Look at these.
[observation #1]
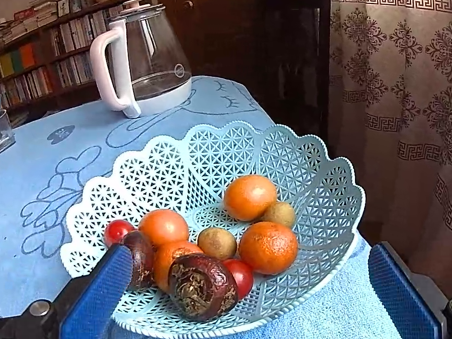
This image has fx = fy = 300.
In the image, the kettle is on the left.
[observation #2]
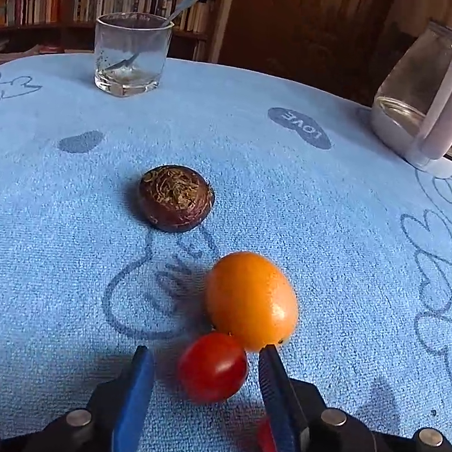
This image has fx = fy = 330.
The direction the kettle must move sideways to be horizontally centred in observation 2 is left.
